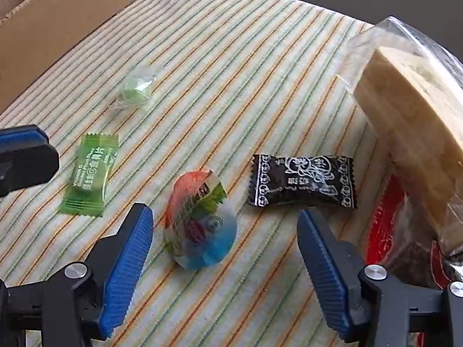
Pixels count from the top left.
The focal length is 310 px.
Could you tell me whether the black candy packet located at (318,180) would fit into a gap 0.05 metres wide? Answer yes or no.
Yes.
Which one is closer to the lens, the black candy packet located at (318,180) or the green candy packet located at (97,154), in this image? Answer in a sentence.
Between the green candy packet located at (97,154) and the black candy packet located at (318,180), the nearer to the camera turns out to be the black candy packet.
